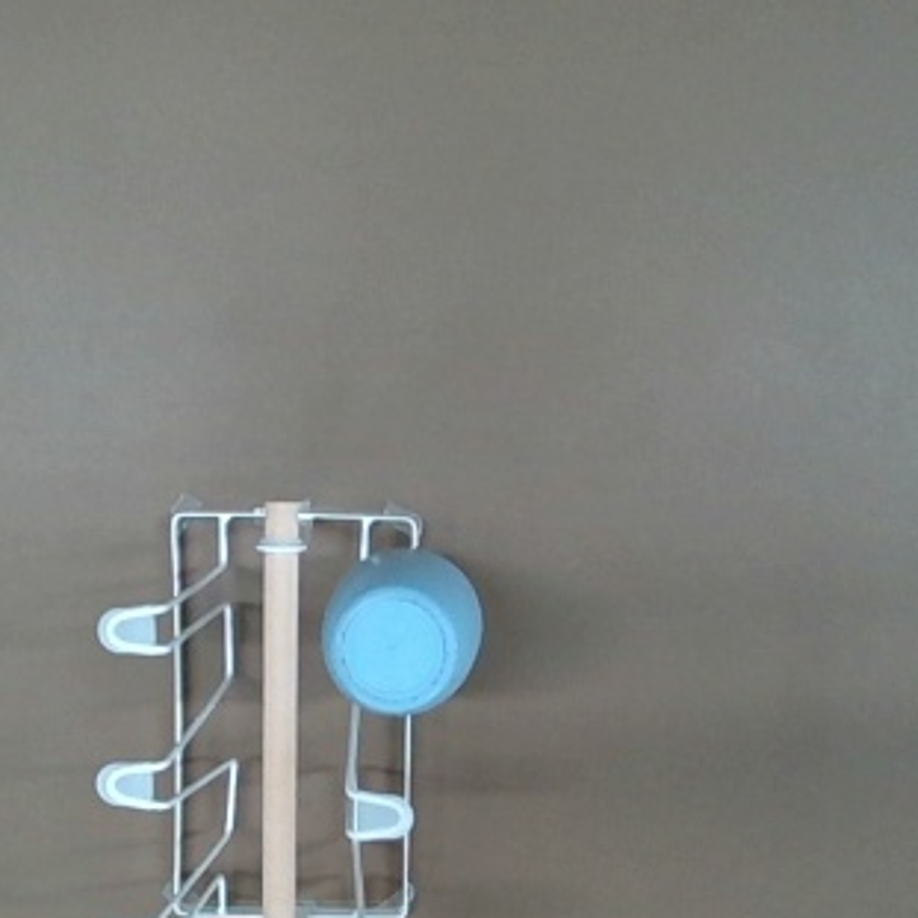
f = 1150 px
Q1. Quick check: is the cup more than 1 in wide?
A1. Yes

Q2. is the holder at (143, 777) left or right of the cup in this picture?
A2. Left

Q3. Which way in the image, up or down, should the robot move the holder at (143, 777) to put it at the cup?
A3. Up

